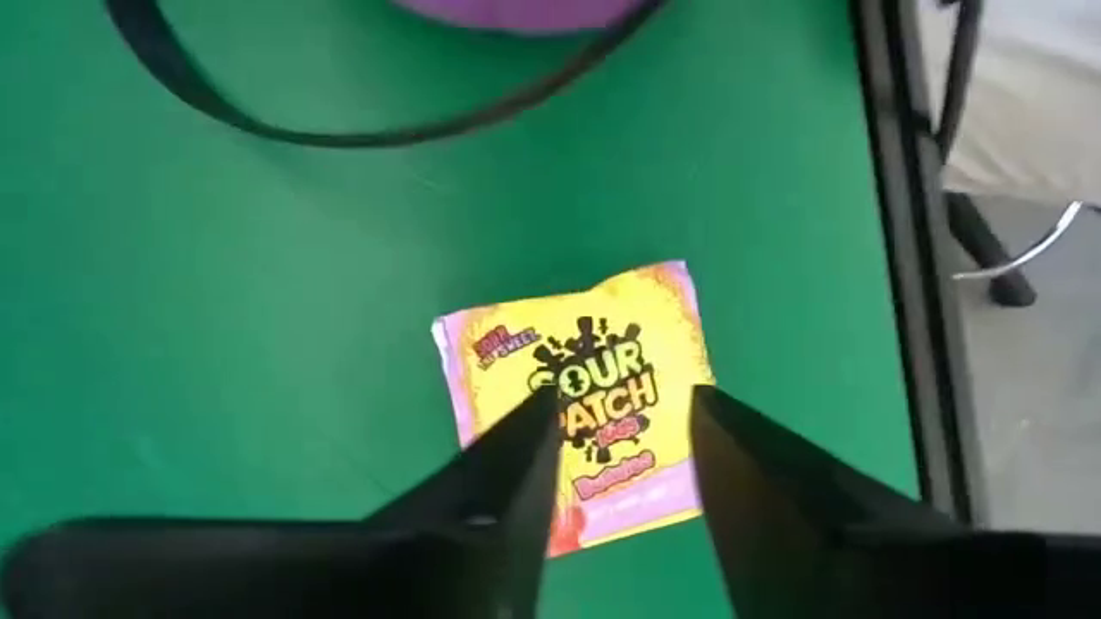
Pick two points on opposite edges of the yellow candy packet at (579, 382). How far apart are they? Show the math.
Physical size ≈ 7.5 cm
Endpoints: (559, 295), (617, 539)
Apparent size = √((617 - 559)² + (539 - 295)²) = 251 px
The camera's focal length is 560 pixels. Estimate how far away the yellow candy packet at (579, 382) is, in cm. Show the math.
Distance = focal length · physical size / apparent size = 560 · 7.5 / 251 = 16.7 cm
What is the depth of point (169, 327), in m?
0.160
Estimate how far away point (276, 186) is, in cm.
16.2
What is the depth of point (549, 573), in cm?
17.2
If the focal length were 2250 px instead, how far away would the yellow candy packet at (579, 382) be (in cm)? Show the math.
Distance = focal length · physical size / apparent size = 2250 · 7.5 / 251 = 67.2 cm
